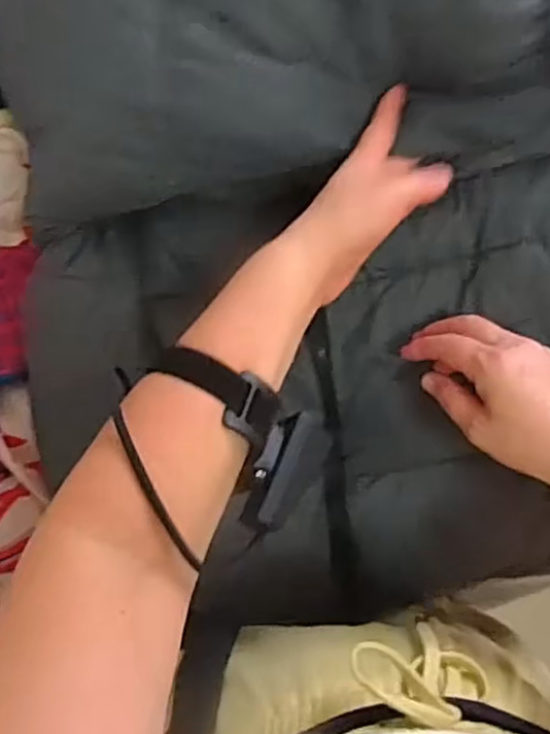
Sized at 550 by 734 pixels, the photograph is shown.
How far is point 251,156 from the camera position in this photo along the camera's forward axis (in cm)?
49.0

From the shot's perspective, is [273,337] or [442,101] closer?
[273,337]

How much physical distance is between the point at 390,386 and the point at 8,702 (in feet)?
1.199

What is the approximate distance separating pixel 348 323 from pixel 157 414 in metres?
0.232

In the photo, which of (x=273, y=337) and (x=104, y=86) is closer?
(x=273, y=337)

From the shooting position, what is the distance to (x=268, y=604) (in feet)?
1.958

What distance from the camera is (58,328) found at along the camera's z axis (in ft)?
1.778

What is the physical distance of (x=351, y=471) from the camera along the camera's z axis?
57.6 centimetres

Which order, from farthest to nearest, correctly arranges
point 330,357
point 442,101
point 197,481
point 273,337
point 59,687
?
point 330,357 → point 442,101 → point 273,337 → point 197,481 → point 59,687

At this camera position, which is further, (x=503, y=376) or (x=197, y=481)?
(x=503, y=376)

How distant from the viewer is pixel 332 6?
47.1 cm

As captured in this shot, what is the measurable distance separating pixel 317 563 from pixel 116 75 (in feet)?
1.337

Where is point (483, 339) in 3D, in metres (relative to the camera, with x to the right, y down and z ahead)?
(0.133, -0.017, 0.469)

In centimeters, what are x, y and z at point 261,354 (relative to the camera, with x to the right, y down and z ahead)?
(-0.8, -0.6, 38.6)

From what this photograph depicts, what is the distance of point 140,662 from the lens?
292mm

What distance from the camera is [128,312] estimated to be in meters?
0.552

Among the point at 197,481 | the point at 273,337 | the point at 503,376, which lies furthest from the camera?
the point at 503,376

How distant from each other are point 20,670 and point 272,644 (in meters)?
0.235

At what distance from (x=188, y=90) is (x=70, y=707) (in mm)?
378

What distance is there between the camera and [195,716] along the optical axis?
1.409 feet

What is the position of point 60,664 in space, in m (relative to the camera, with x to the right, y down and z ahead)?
(-0.082, 0.114, 0.267)

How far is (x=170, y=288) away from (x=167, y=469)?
0.256m

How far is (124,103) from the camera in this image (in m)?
0.487
